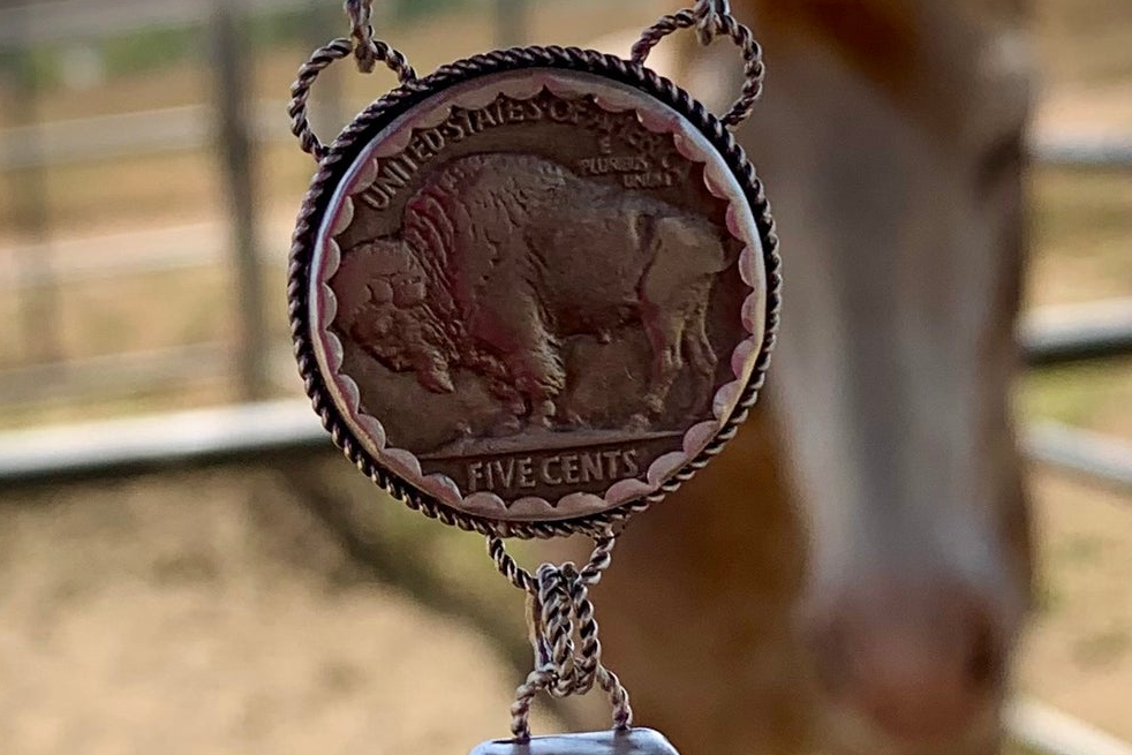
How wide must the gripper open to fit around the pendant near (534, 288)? approx. 2.2cm
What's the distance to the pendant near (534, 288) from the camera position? approx. 13.6cm
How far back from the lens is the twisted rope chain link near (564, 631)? approx. 14.3cm
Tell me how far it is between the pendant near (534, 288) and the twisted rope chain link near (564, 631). approx. 1.7cm
